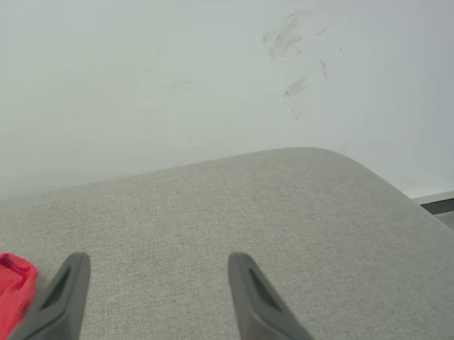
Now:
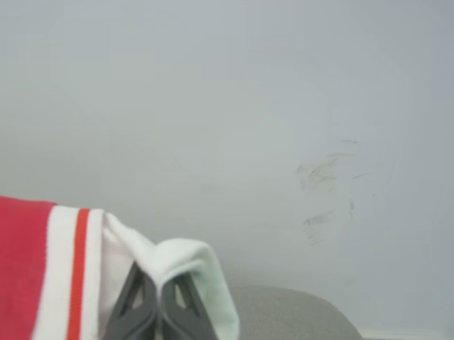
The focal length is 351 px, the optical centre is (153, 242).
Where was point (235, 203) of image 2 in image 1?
[213, 91]
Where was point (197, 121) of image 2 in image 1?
[156, 12]
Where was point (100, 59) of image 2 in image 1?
out of view
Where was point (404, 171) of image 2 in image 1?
[363, 15]
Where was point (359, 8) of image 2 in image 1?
out of view
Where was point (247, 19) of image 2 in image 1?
out of view
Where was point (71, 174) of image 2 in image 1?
[51, 101]
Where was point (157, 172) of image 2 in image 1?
[131, 77]
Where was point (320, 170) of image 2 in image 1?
[284, 34]
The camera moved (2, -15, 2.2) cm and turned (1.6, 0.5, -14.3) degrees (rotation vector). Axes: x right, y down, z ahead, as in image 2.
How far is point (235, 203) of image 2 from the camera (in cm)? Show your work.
Match in image 1: (213, 91)
Lens distortion: small
Without the rotation = (213, 91) rotated by (-1.6, -0.5, 14.3) degrees = (243, 121)
Shift in y = 121 − 203 = -82 px
Pixels from centre = 121 − 242 = -121 px
Depth = (focal length × move down − pixels from centre × move ahead) ÷ shift = (351 × (-15) − (-121) × 2.2) ÷ (-82) = (-5265 − (-266.2)) ÷ (-82) = -4998.8 ÷ (-82) = 61.0 cm
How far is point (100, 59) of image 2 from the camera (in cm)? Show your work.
Match in image 1: out of view, so can't triangulate
Depth by eye ≈ 49.1 cm
